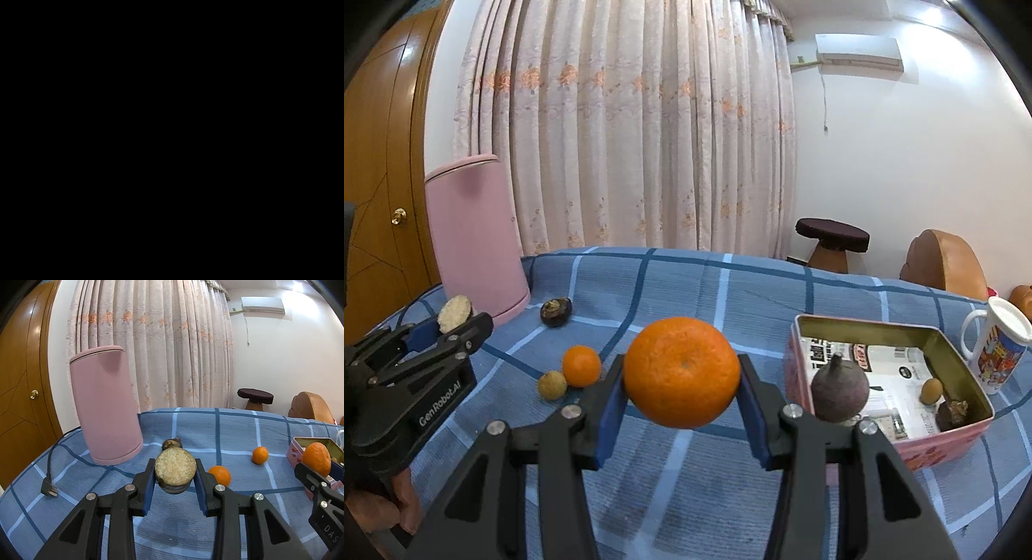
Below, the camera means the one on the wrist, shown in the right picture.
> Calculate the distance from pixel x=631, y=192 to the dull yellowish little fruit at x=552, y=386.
Estimated: 110.6 centimetres.
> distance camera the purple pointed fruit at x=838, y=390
Around 15.6 centimetres.
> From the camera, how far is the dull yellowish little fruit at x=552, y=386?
The camera is 19.4 centimetres from the dull yellowish little fruit at x=552, y=386.
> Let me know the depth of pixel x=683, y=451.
Roughly 16.2 centimetres.
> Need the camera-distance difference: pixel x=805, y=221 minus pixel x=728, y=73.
Close to 68.6 centimetres.
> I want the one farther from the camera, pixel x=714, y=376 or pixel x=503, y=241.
Pixel x=503, y=241 lies farther out.
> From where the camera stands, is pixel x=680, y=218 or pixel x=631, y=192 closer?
Pixel x=631, y=192, it seems.
